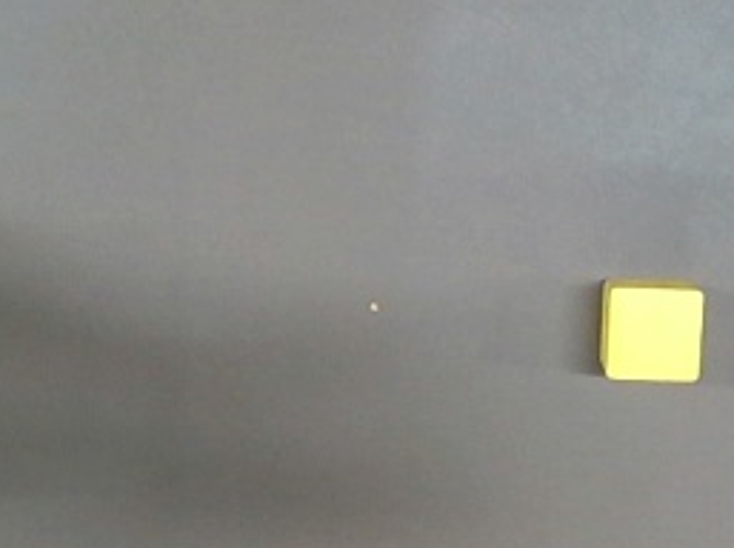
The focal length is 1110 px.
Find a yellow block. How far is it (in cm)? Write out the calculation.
Position in the image: (652, 315)
Endpoints: (652, 281), (652, 381)
Apparent size = 381 - 281 = 100 px
Real size: about 5.2 cm
Distance from the camera = focal length * real size / apparent size = 1110 * 5.2 / 100 = 57.7 cm
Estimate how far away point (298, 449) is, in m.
0.653
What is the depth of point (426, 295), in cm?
63.0
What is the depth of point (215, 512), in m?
0.663
